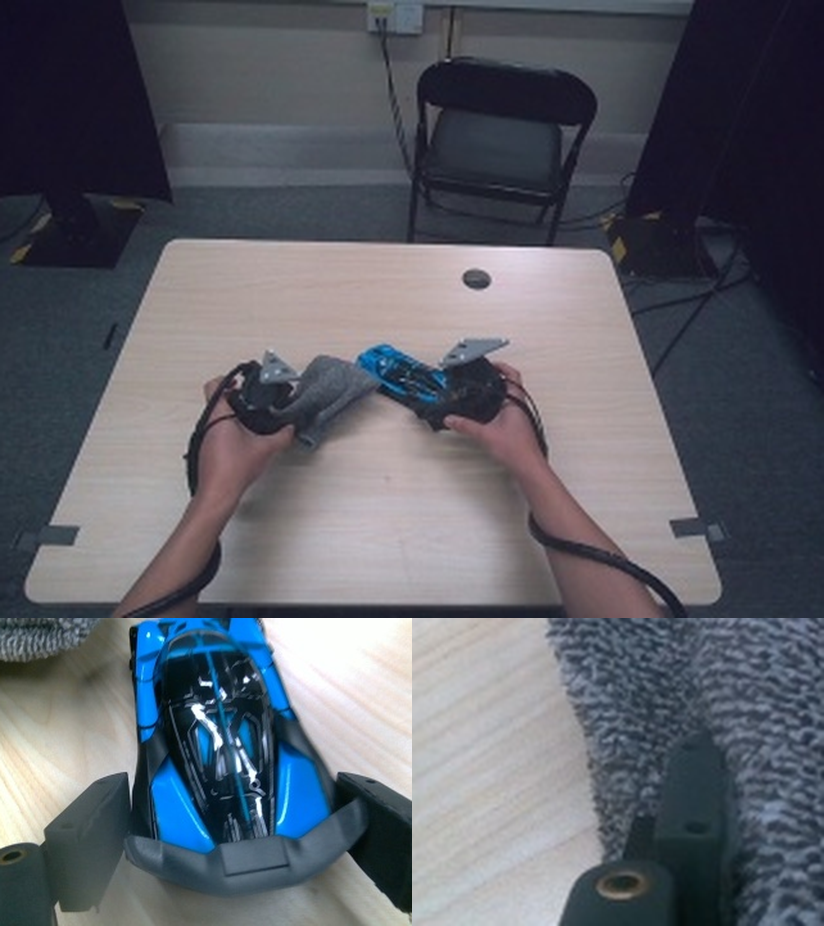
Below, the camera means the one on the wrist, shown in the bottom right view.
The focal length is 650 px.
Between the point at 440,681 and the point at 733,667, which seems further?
the point at 440,681

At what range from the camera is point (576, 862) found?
145 millimetres

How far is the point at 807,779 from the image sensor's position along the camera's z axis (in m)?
0.08

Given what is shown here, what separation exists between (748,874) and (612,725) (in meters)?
0.03

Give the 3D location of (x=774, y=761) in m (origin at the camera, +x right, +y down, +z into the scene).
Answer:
(0.021, -0.001, 0.083)

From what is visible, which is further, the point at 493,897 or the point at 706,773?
the point at 493,897

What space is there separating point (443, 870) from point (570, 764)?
0.04 metres

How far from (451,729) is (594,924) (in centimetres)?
10.7

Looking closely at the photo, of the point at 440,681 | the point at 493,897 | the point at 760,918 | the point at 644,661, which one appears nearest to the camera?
the point at 760,918

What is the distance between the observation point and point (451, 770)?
0.16m

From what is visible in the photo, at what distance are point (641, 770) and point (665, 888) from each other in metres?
0.03

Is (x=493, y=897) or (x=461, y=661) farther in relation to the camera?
(x=461, y=661)

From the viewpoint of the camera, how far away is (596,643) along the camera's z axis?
4.24 inches

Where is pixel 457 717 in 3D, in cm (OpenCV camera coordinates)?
(-3.8, -1.4, 16.3)

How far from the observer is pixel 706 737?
9.3 centimetres

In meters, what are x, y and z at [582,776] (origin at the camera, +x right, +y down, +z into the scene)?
(-0.008, 0.001, 0.152)

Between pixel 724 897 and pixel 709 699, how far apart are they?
32 millimetres

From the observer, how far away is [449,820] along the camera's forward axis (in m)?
0.15

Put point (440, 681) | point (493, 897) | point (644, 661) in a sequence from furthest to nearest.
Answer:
point (440, 681), point (493, 897), point (644, 661)

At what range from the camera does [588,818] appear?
0.486ft

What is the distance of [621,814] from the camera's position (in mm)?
97

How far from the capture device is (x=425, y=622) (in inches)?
6.94
